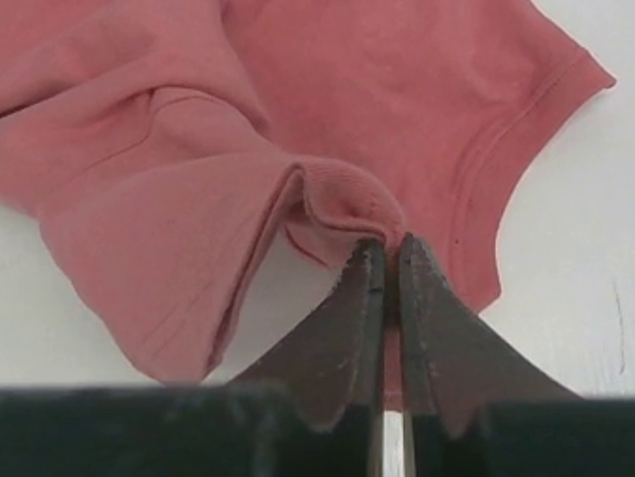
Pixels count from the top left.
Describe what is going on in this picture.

A dark two-fingered gripper reaches in from the bottom and pinches a piece of reddish-pink cloth that looks like a garment. The cloth lies in folds across a plain white surface.

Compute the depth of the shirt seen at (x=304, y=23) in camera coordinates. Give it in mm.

406

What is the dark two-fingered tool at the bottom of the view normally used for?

Grasping and moving objects

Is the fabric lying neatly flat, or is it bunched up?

It is bunched up, with part of it pinched and lifted into folds.

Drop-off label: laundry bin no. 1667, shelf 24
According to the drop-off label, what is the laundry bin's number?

The laundry bin's number is 1667.

